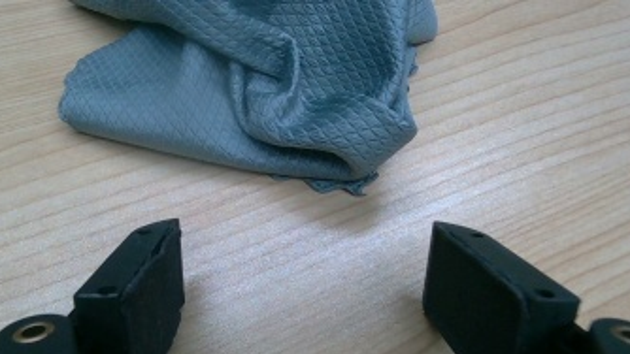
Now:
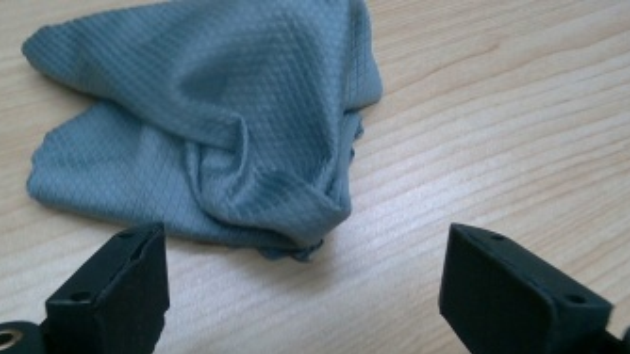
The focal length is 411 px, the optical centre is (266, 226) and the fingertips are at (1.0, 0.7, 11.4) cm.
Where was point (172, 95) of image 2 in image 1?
[219, 5]
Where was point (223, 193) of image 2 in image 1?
[273, 113]
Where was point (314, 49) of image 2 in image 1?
out of view
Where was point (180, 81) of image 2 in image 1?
out of view
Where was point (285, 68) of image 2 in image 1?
out of view
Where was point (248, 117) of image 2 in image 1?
[298, 40]
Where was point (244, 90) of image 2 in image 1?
[296, 9]
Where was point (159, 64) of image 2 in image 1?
out of view
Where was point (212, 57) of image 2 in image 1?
out of view
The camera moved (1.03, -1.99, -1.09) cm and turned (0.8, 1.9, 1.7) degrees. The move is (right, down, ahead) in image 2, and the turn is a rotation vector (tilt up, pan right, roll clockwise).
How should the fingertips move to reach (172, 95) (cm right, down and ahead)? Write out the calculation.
In image 1: (219, 5)
Lens distortion: small
With the camera's turn undone = (219, 5) rotated by (-0.8, -1.9, -1.7) degrees = (199, 13)
Parallax in y = 13 - 95 = -82 px
Pixels from centre = 13 - 226 = -213 px
Depth = (focal length * move down - pixels from centre * move ahead) / parallax = (411 * (-1.99) - (-213) * (-1.09)) / (-82) = (-817.89 - 232.17) / (-82) = -1050.06 / (-82) = 12.8 cm
Right of the camera = (x - centre x) * depth / focal length = (172 - 266) * 12.8 / 411 = -2.9 cm
Down from the camera = (y - centre y) * depth / focal length = (95 - 226) * 12.8 / 411 = -4.1 cm
Offset = (right, down, depth) - fingertips = (-2.9, -4.1, 12.8) - (1.0, 0.7, 11.4) = (-3.9, -4.8, 1.4) cm
Between the fingers? no
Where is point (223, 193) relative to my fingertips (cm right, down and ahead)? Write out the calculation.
In image 1: (273, 113)
Lens distortion: small
With the camera's turn undone = (273, 113) rotated by (-0.8, -1.9, -1.7) degrees = (256, 119)
Parallax in y = 119 - 193 = -74 px
Pixels from centre = 119 - 226 = -107 px
Depth = (focal length * move down - pixels from centre * move ahead) / parallax = (411 * (-1.99) - (-107) * (-1.09)) / (-74) = (-817.89 - 116.63) / (-74) = -934.52 / (-74) = 12.6 cm
Right of the camera = (x - centre x) * depth / focal length = (223 - 266) * 12.6 / 411 = -1.3 cm
Down from the camera = (y - centre y) * depth / focal length = (193 - 226) * 12.6 / 411 = -1.0 cm
Offset = (right, down, depth) - fingertips = (-1.3, -1.0, 12.6) - (1.0, 0.7, 11.4) = (-2.3, -1.7, 1.2) cm
Between the fingers? no
